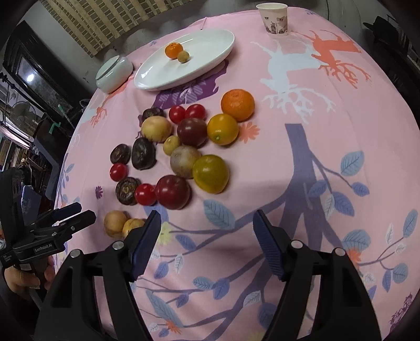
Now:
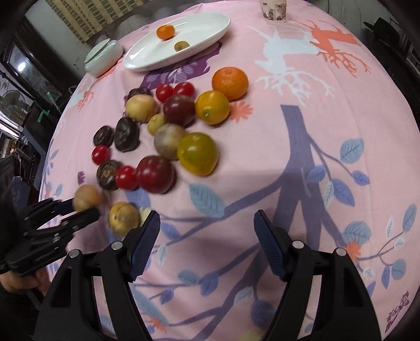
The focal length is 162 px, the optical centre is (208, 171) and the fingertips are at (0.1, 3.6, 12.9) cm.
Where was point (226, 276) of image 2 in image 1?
[236, 281]
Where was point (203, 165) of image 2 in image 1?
[215, 184]
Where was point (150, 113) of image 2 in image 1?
[165, 134]
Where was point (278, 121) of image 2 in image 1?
[282, 140]
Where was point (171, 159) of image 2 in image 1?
[186, 178]
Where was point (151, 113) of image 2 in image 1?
[166, 134]
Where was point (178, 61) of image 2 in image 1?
[188, 81]
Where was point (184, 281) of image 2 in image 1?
[198, 287]
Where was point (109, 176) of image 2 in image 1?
[128, 192]
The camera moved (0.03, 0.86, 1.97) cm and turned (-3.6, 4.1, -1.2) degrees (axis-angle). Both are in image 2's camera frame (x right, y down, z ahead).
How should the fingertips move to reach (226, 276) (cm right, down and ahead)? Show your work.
Same point in image 1: (236, 281)
Lens distortion: too large to triangulate
Depth ≈ 12.9 cm
Right of the camera ≈ 1.8 cm
Down from the camera ≈ 9.9 cm
Offset = (right, down, depth) - fingertips = (1.8, 9.9, 12.9) - (0.1, 3.6, 12.9) = (1.7, 6.3, 0.0) cm
Would closing now pinch that exact spot? no
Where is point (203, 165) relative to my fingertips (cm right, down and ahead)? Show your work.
Same point in image 1: (215, 184)
Lens distortion: small
With the camera's turn undone = (215, 184) rotated by (3.6, -4.1, 1.2) degrees = (203, 174)
Parallax in y = 174 - 165 = 9 px, too small to triangulate
Depth ≈ 14.6 cm
Right of the camera = (x - centre x) * depth / focal length = (203 - 208) * 14.6 / 162 = -0.5 cm
Down from the camera = (y - centre y) * depth / focal length = (165 - 171) * 14.6 / 162 = -0.5 cm
Offset = (right, down, depth) - fingertips = (-0.5, -0.5, 14.6) - (0.1, 3.6, 12.9) = (-0.6, -4.1, 1.7) cm
Would closing now pinch that exact spot? no
